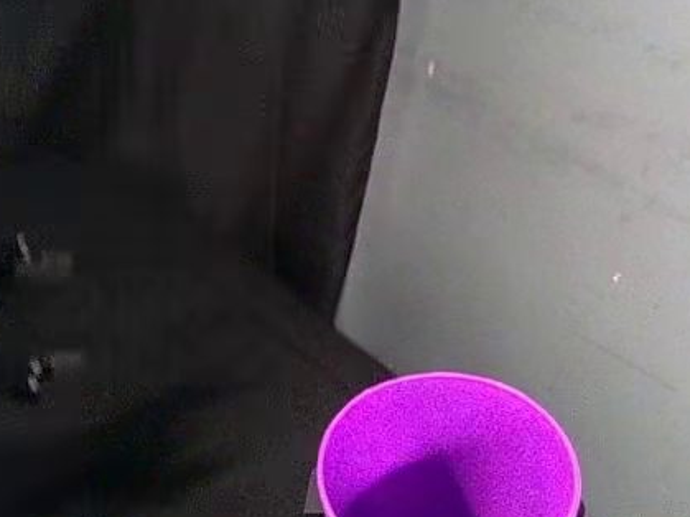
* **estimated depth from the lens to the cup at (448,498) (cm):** 16.1
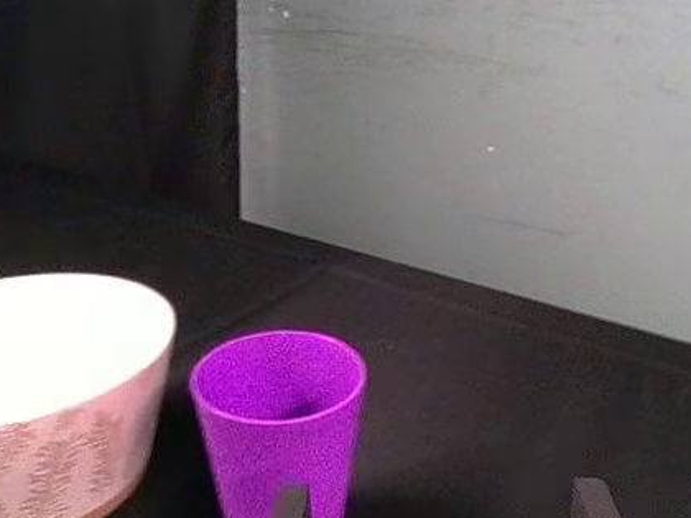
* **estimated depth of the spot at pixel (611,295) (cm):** 75.4
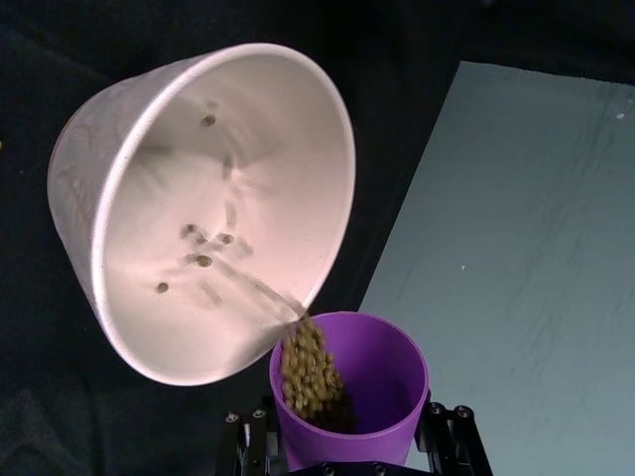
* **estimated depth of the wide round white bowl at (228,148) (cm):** 20.8
